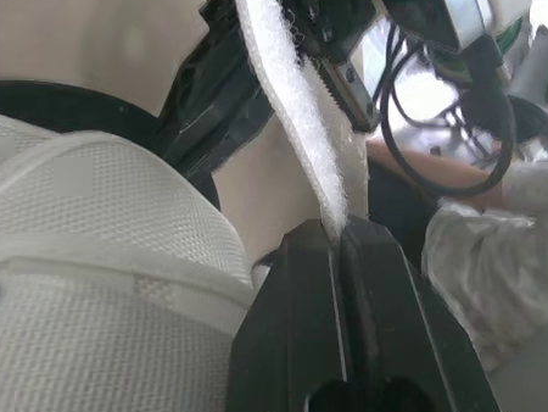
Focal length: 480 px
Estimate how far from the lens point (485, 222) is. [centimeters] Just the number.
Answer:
89.1
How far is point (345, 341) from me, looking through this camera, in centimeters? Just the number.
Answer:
6.0
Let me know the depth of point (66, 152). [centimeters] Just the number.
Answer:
10.5
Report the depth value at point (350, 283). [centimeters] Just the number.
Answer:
6.9
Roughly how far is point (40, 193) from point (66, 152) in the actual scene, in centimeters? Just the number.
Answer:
1.2
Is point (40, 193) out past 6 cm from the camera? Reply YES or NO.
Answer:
YES.
